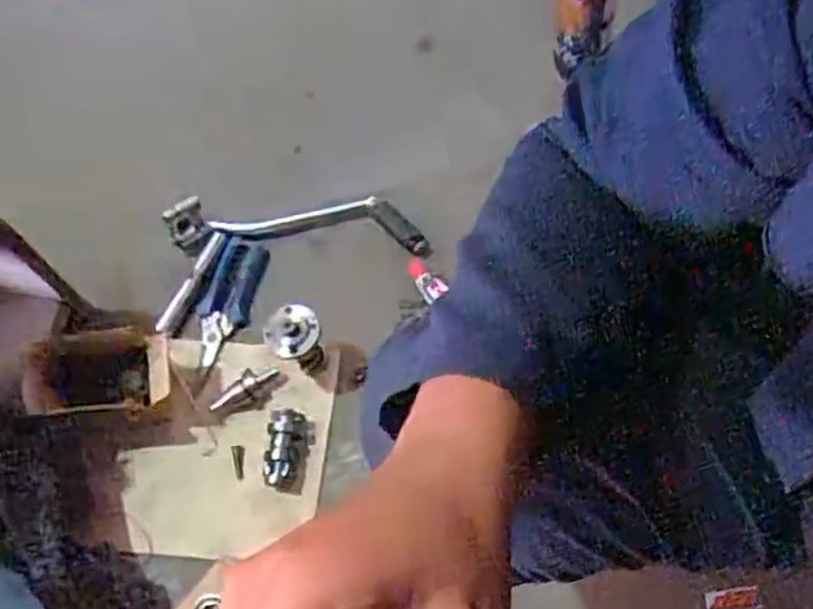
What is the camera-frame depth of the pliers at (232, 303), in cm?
85.2
